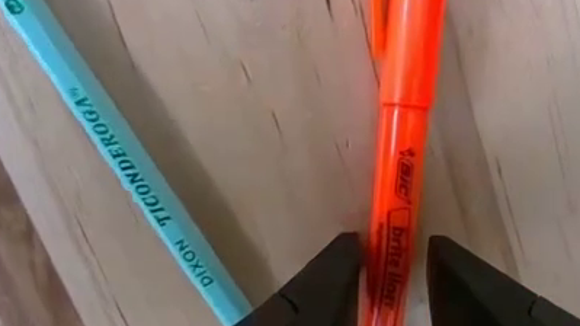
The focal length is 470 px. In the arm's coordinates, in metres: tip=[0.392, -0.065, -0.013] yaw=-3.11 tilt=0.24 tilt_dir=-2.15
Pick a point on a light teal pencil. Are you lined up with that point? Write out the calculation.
Light teal pencil: at (92, 115)
Going straight down, the gripper lands at: (400, 259)
Offset right in the picture ≈ -0.062 m
Offset up in the picture ≈ 0.033 m
Picture right, in the arm's axes = (cos(yaw), sin(yaw)) = (cos(-3.11), sin(-3.11)) = (-1.000, -0.032)
Picture up, in the arm's axes = (-sin(yaw), cos(yaw)) = (0.032, -1.000)
Move = offset right × picture right + offset up × picture up = -0.062 × (-1.000, -0.032) + 0.033 × (0.032, -1.000) = (0.063, -0.031) m
Target = tip + move = (0.392, -0.065) + (0.063, -0.031) = (0.455, -0.096) m
Length of the move = √(0.063² + (-0.031)²) = 0.070 m
Lined up (within 0.02 m)? 0.070 ≥ 0.02, so no
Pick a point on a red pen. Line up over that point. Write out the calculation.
Red pen: at (400, 144)
Going straight down, the gripper lands at: (400, 259)
Offset right in the picture ≈ -0.003 m
Offset up in the picture ≈ 0.027 m
Picture right, in the arm's axes = (cos(yaw), sin(yaw)) = (cos(-3.11), sin(-3.11)) = (-1.000, -0.032)
Picture up, in the arm's axes = (-sin(yaw), cos(yaw)) = (0.032, -1.000)
Move = offset right × picture right + offset up × picture up = -0.003 × (-1.000, -0.032) + 0.027 × (0.032, -1.000) = (0.004, -0.027) m
Target = tip + move = (0.392, -0.065) + (0.004, -0.027) = (0.396, -0.092) m
Length of the move = √(0.004² + (-0.027)²) = 0.027 m
Lined up already (within 0.02 m)? 0.027 ≥ 0.02, so no
